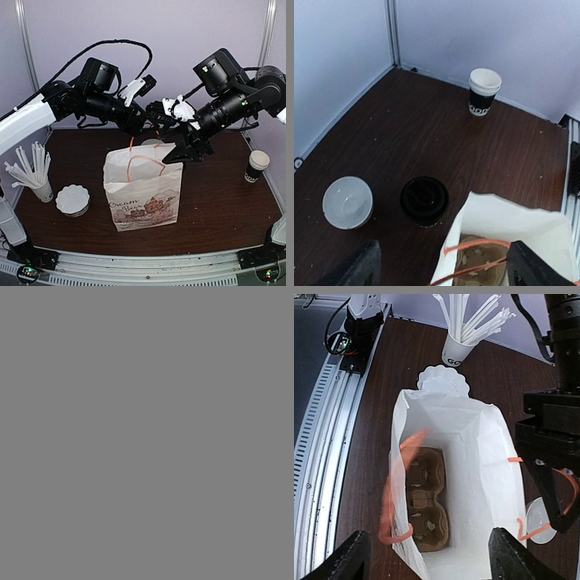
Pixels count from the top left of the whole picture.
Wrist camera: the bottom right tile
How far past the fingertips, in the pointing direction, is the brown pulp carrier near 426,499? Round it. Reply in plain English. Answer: Something like 26 centimeters.
